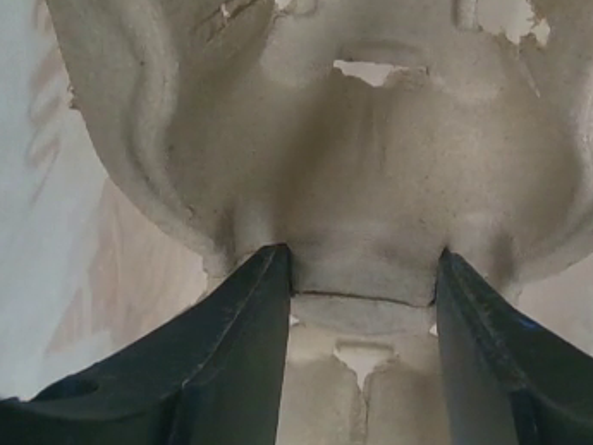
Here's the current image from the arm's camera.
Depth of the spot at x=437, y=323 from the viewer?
13.1cm.
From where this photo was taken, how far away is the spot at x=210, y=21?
13.5cm.
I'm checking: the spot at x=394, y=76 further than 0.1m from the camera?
Yes.
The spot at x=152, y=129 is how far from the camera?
13.3cm.
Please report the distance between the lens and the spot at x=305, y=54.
15.3cm.
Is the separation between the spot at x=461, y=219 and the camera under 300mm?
Yes.
